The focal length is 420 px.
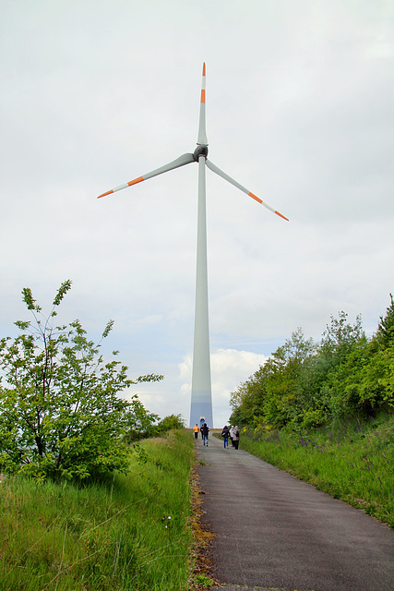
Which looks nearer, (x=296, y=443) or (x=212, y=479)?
(x=212, y=479)

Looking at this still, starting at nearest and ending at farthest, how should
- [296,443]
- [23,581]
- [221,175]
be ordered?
[23,581] < [296,443] < [221,175]

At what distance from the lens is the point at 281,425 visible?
93.1 feet

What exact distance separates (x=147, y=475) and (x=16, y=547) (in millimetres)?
6412

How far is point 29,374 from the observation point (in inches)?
313

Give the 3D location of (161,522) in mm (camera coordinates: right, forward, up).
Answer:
(-625, 7289, -3932)

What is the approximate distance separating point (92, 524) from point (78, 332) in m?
3.87

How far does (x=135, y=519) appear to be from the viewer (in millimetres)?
6551

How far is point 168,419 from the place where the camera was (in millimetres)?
44781

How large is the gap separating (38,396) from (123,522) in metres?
2.71

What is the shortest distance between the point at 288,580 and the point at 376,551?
223 cm

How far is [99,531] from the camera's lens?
5.35 m

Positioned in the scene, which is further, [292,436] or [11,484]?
[292,436]

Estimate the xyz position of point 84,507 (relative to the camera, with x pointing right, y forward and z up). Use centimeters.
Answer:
(-168, 628, -317)

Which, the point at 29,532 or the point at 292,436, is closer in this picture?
the point at 29,532

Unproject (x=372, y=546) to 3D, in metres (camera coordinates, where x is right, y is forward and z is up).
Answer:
(3.00, 7.20, -4.29)

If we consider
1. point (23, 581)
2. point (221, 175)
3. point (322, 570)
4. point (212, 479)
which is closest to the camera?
point (23, 581)

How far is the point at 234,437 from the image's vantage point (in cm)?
3055

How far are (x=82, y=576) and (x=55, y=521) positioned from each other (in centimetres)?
150

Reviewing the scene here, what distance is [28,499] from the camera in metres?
5.98

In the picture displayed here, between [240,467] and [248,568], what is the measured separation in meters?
13.1

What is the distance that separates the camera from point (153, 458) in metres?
13.3

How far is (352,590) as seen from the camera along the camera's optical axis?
534cm
